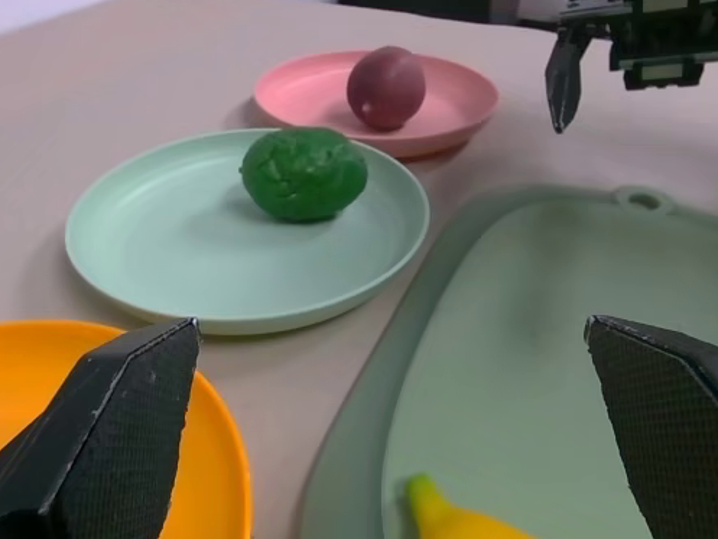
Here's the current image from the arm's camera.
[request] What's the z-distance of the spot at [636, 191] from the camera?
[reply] It's roughly 14.5 inches from the lens.
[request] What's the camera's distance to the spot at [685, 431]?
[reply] Around 2.9 inches.
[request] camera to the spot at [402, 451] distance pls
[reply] I'd say 8.1 inches.
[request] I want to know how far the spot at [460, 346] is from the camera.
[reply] Roughly 9.9 inches.
